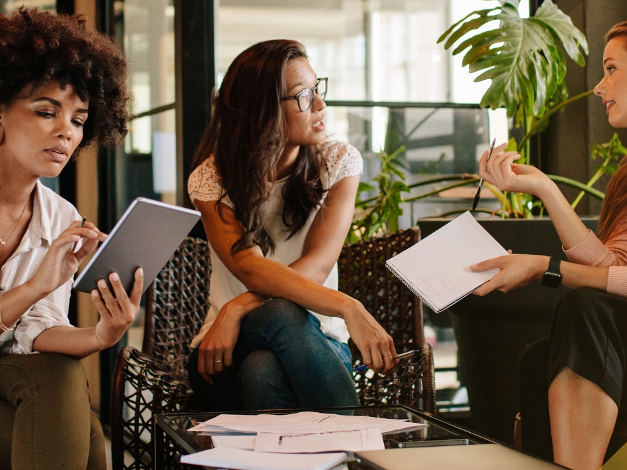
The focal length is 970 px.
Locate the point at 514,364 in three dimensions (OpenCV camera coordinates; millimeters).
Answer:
(494, 319, 2377)

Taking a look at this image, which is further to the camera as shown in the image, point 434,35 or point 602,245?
point 434,35

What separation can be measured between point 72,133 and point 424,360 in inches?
35.2

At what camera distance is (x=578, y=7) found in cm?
246

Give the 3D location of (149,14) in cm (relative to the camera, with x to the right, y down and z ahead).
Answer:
(-56, -75, 332)

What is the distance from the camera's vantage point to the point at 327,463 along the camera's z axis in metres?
1.24

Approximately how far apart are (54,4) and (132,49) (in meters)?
0.90

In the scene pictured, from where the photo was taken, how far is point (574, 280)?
1.75 m

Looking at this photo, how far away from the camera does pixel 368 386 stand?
2.19 metres

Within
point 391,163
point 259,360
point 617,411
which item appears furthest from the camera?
point 391,163

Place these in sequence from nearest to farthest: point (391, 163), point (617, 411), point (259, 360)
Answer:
1. point (617, 411)
2. point (259, 360)
3. point (391, 163)

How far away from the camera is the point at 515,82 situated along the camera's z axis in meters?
2.29

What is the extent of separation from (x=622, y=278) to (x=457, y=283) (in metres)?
0.30

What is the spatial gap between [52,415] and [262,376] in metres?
0.47

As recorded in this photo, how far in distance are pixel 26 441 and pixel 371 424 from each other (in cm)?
55

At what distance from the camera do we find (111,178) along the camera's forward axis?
11.8 ft

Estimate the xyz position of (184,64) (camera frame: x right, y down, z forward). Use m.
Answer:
(-0.40, -0.53, 3.01)

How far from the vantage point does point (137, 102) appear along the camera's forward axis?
3594mm

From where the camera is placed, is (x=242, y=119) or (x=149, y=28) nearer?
(x=242, y=119)

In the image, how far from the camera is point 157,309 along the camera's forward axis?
7.87 ft

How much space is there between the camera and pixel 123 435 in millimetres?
2034

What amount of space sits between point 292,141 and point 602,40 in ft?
2.43

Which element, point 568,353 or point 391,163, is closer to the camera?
point 568,353
